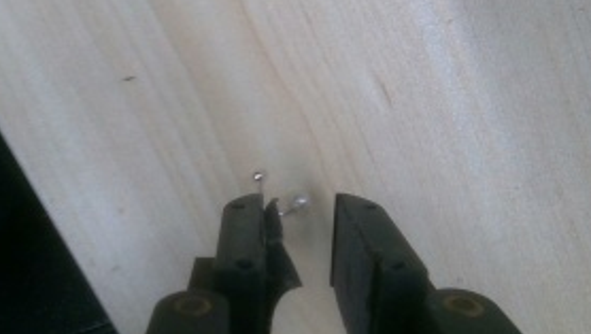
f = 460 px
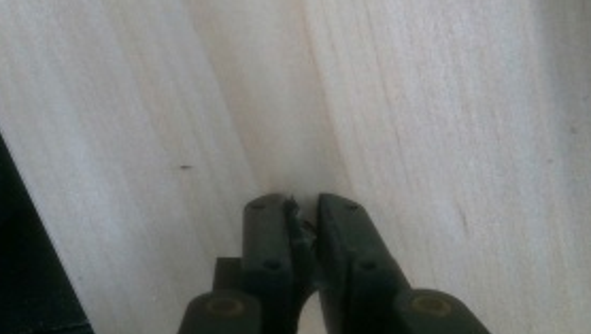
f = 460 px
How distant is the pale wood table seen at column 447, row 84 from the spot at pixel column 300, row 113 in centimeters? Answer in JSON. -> {"answer_cm": 3.1}
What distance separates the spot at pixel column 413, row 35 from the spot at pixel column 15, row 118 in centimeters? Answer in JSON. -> {"answer_cm": 8.6}
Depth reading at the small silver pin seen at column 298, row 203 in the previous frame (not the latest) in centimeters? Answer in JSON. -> {"answer_cm": 12.1}
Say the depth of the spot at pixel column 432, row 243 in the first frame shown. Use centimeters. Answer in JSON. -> {"answer_cm": 12.5}
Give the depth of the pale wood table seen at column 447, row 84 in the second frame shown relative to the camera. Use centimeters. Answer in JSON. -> {"answer_cm": 10.0}
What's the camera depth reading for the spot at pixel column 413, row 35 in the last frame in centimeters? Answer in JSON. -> {"answer_cm": 9.7}
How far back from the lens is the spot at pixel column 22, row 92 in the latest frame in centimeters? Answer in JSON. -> {"answer_cm": 9.6}
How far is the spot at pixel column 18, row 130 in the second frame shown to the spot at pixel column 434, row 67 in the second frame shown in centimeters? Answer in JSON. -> {"answer_cm": 9.0}
